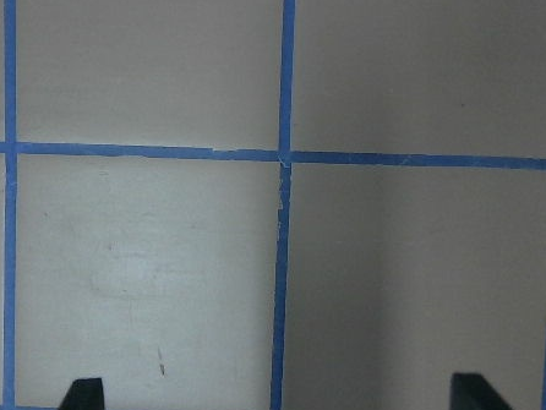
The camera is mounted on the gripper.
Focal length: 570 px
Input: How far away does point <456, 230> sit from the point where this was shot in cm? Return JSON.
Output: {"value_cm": 51.1}
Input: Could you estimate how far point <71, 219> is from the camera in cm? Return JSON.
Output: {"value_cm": 49.1}
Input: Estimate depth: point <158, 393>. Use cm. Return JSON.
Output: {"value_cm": 51.2}
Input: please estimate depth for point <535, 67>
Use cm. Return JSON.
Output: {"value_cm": 49.9}
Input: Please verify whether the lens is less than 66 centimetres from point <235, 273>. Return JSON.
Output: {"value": true}
